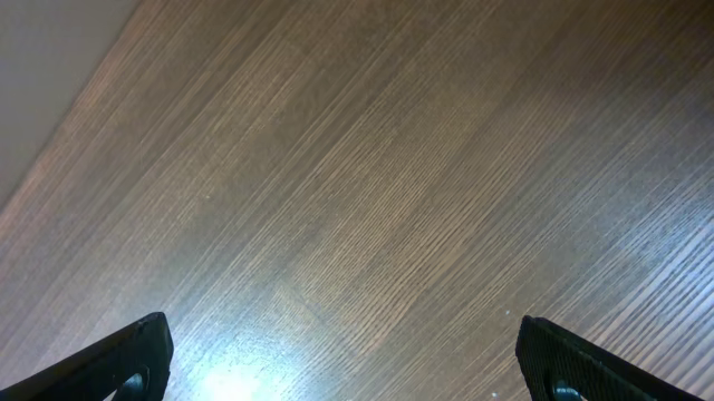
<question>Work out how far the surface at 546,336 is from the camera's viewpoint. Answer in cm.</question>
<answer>8.3 cm</answer>
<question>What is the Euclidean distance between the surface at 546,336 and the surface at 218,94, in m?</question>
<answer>0.337 m</answer>
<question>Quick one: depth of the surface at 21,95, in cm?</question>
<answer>31.8 cm</answer>
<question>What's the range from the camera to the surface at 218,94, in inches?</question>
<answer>13.4 in</answer>
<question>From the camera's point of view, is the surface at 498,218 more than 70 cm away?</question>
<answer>no</answer>
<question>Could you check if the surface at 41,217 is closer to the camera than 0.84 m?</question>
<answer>yes</answer>
